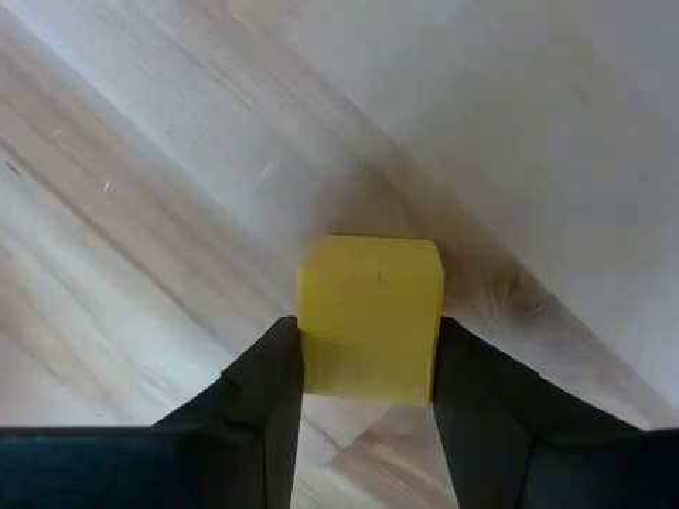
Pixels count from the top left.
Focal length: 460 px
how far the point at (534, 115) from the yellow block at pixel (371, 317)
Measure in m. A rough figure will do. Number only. 0.06
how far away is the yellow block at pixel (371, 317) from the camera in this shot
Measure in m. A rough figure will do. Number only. 0.09
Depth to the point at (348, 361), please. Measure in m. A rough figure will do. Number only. 0.10
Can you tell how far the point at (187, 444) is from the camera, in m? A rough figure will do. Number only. 0.04
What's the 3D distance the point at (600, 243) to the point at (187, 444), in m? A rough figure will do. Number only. 0.11
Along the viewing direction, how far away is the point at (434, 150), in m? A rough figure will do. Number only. 0.11
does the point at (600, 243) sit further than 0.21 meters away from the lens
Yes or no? no
